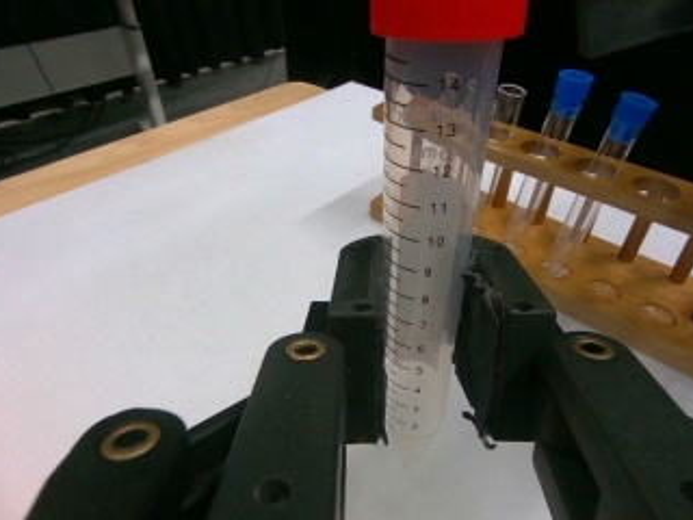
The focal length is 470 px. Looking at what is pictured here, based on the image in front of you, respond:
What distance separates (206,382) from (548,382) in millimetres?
210

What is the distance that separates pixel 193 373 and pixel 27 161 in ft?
5.91

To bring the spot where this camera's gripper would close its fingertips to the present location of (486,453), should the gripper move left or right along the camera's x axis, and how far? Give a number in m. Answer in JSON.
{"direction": "right", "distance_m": 0.047}

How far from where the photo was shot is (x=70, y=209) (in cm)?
36.3

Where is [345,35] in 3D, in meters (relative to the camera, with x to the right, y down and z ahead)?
(-0.001, -0.607, 1.273)

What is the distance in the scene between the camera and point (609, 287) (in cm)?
27.0

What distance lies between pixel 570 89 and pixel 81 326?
29.1cm

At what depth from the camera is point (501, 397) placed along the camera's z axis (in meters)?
0.07

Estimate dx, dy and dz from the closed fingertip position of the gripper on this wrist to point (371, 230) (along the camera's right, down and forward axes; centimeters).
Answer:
(0.1, -2.9, 22.6)

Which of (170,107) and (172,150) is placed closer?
(172,150)

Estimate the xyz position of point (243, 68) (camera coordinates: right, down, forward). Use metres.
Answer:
(-0.507, -0.954, 2.372)

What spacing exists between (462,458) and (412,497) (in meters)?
0.03

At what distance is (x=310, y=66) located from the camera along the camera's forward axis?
1.43m

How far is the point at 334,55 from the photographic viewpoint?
133.6cm

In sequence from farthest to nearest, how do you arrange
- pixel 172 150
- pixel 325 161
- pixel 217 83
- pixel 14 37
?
1. pixel 217 83
2. pixel 14 37
3. pixel 172 150
4. pixel 325 161

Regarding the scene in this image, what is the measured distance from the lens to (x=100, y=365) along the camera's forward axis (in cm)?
25.3

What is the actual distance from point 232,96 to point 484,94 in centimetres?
220.7

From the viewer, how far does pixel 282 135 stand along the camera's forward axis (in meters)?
0.45

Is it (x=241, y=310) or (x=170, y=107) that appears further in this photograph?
(x=170, y=107)

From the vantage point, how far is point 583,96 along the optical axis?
22.6 cm

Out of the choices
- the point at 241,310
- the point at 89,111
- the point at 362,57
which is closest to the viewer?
the point at 241,310

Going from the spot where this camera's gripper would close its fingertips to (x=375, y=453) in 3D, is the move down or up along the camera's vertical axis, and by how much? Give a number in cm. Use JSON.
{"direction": "down", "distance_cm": 8.0}

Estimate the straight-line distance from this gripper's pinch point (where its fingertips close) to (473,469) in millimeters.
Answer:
131

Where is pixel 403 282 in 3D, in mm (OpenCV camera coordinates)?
(10, 4, 79)

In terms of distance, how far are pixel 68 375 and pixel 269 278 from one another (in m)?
0.12

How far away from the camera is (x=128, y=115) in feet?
6.43

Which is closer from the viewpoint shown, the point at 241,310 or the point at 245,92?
the point at 241,310
